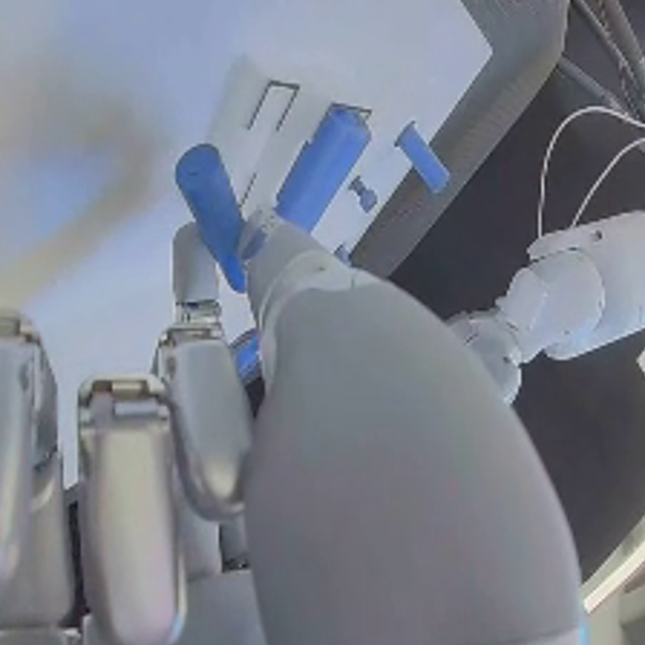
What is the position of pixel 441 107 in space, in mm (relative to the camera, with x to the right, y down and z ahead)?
(105, -148, 311)

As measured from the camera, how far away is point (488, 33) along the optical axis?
268 mm

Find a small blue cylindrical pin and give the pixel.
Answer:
[217,191]

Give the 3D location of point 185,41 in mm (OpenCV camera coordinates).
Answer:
(-41, -71, 104)

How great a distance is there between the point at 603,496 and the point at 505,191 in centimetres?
78.1

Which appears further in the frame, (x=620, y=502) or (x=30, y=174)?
(x=620, y=502)

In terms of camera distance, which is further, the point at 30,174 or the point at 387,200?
the point at 387,200

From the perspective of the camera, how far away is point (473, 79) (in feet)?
1.05

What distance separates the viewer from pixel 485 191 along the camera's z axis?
2.981 ft

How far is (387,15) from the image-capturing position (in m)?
0.17

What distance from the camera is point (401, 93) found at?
0.23m

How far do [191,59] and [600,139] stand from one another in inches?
40.24

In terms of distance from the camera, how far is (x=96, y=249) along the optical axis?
135 millimetres

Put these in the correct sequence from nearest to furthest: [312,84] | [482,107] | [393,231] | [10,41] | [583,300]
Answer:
[10,41] < [312,84] < [583,300] < [482,107] < [393,231]

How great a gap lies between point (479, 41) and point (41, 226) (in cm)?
31.3

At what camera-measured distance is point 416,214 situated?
1.928ft

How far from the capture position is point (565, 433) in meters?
0.99

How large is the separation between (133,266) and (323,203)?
0.314 ft
